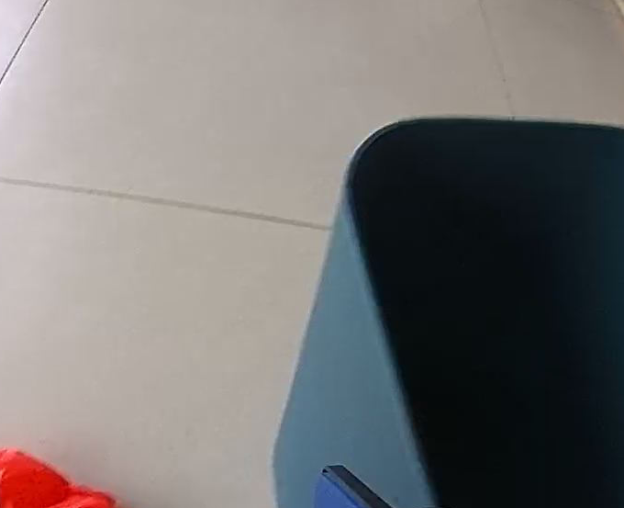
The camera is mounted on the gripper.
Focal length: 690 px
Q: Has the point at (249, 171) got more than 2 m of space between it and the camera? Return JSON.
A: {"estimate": false}
